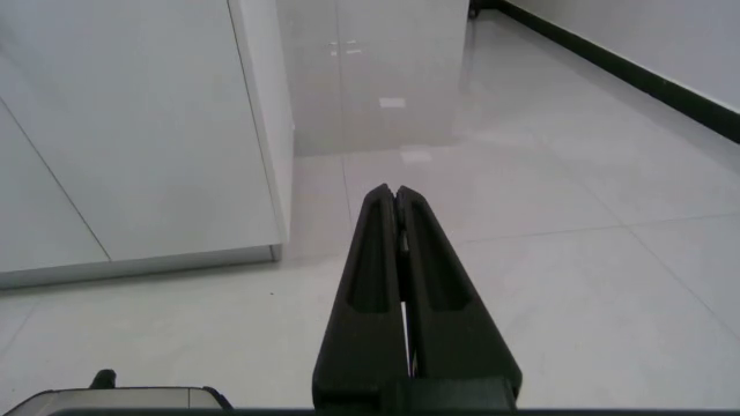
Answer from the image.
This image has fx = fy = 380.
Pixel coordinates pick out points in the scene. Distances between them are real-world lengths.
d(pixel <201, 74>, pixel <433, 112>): 3.0 feet
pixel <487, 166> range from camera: 4.2 feet
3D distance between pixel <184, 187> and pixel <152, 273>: 1.2 feet
